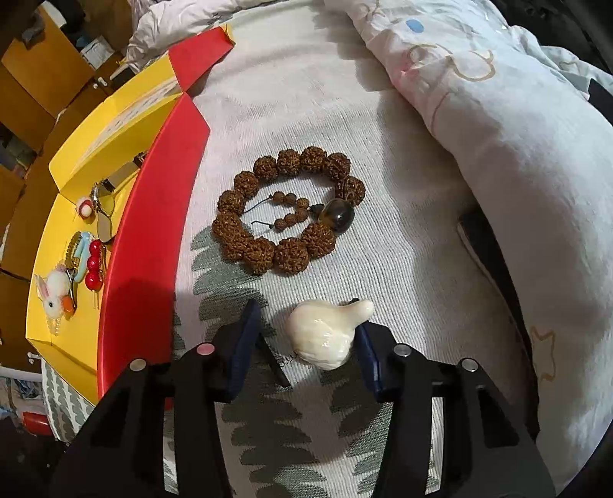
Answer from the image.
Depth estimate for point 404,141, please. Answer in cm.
15.1 centimeters.
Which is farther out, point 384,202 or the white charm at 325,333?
Point 384,202.
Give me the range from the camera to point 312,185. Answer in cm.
15.9 centimeters.
